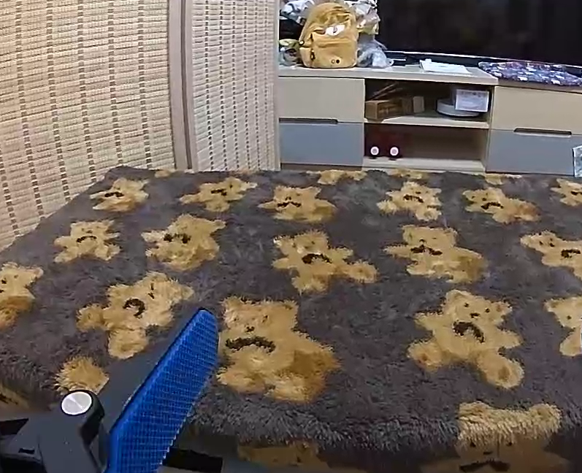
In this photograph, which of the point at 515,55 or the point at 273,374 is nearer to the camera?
the point at 273,374

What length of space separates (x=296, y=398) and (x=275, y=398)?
0.02 meters

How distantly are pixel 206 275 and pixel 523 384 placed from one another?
338 millimetres

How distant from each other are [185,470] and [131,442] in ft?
1.40

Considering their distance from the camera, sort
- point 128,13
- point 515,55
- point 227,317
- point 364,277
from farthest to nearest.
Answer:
point 515,55, point 128,13, point 364,277, point 227,317

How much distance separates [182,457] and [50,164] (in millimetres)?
599

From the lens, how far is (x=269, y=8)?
117.7 cm

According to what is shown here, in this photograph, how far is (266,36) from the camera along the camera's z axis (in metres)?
1.20

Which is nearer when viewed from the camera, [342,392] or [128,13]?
[342,392]

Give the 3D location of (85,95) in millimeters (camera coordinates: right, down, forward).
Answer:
(-410, -249, 771)

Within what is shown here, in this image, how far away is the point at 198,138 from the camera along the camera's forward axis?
987 mm

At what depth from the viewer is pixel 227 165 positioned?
1136mm

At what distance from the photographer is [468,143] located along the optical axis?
179.0cm

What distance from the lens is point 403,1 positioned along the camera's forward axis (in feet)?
5.91

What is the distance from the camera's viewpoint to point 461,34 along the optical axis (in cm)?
180.8

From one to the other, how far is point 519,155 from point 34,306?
5.794 feet

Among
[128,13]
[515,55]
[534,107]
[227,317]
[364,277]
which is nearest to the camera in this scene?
[227,317]

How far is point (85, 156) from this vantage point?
819 millimetres

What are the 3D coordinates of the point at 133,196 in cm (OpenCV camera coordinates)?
(-26.5, -5.8, 71.4)

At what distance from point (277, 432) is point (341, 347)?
0.10 meters

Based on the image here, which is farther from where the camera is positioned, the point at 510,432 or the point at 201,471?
the point at 201,471

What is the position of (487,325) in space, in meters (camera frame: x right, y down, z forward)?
(0.177, 0.086, 0.383)

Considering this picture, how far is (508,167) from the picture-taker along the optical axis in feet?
5.51
